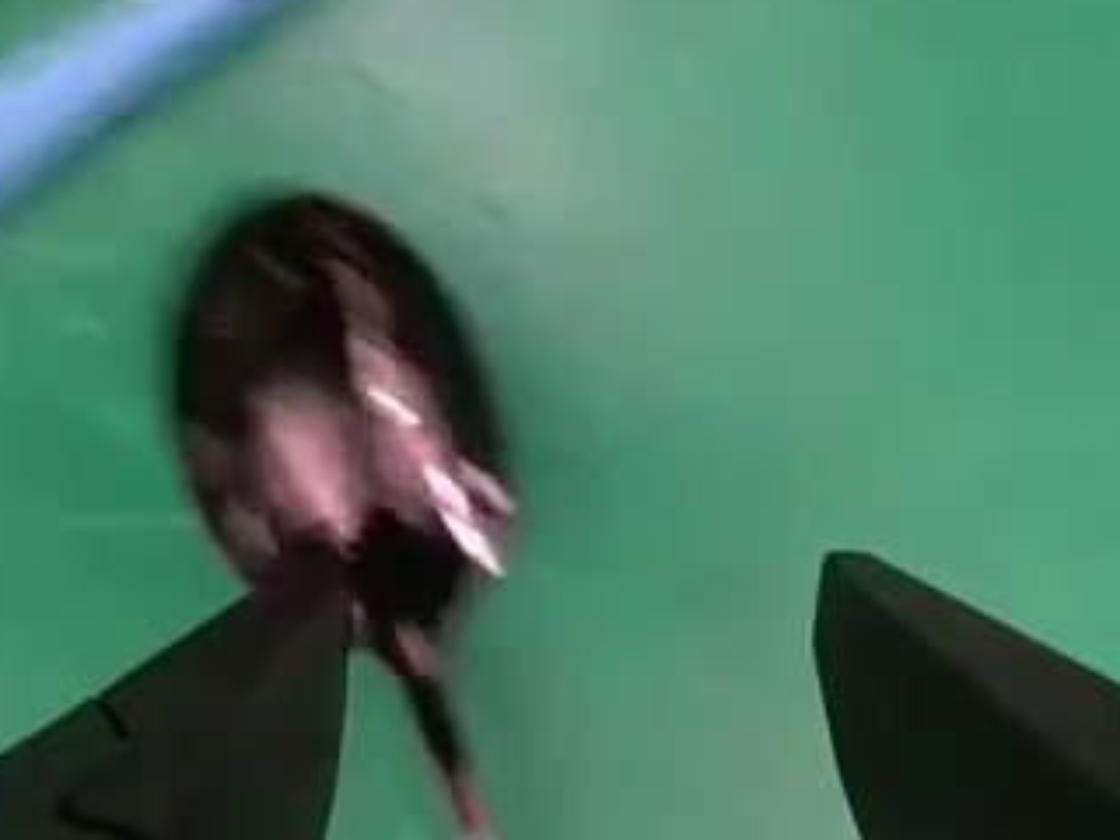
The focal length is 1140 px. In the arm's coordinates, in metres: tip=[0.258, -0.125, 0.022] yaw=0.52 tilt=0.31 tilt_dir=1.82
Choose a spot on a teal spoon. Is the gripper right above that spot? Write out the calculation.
Teal spoon: at (344, 446)
Spot straight below the gripper: (526, 551)
Offset right in the picture: about -0.022 m
Offset up in the picture: about 0.015 m
Picture right, in the arm's axes = (cos(yaw), sin(yaw)) = (cos(0.52), sin(0.52)) = (0.868, 0.497)
Picture up, in the arm's axes = (-sin(yaw), cos(yaw)) = (-0.497, 0.868)
Move = offset right * picture right + offset up * picture up = -0.022 * (0.868, 0.497) + 0.015 * (-0.497, 0.868) = (-0.027, 0.002) m
Goal = tip + move = (0.258, -0.125) + (-0.027, 0.002) = (0.231, -0.123) m
Length of the move = sqrt((-0.027)^2 + 0.002^2) = 0.027 m
Lined up (within 0.02 m)? 0.027 >= 0.02, so no
